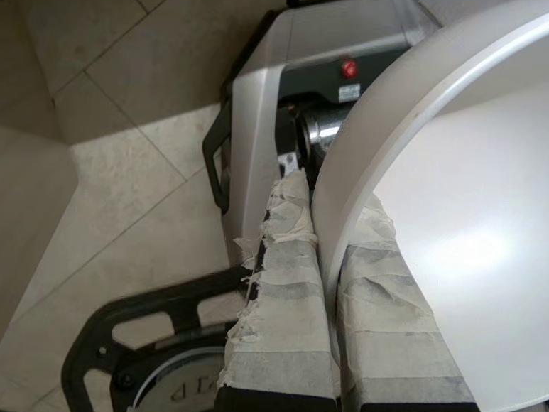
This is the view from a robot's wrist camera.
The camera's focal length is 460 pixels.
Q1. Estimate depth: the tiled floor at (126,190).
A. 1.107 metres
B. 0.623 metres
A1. A.

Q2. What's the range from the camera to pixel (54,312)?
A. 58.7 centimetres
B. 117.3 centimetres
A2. B.

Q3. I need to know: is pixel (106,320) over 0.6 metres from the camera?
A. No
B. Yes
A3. A.

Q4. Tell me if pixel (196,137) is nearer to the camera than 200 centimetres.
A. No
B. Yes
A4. B.

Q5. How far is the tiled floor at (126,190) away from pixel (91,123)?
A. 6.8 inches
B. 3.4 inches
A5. A.

